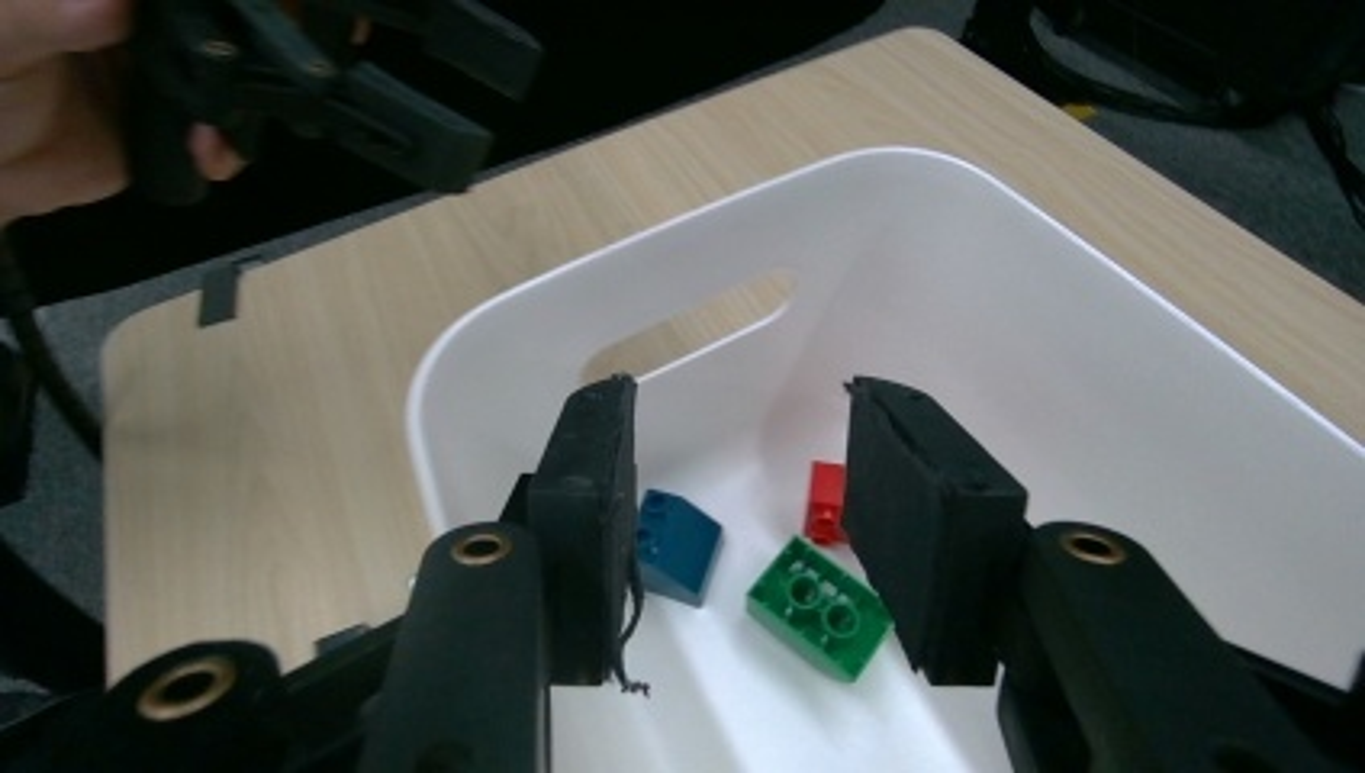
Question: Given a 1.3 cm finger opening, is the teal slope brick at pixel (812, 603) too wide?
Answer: Yes.

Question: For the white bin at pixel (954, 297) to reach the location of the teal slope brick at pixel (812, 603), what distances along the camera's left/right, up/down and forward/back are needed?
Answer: 4.5 cm to the left, 11.0 cm down, 2.0 cm forward.

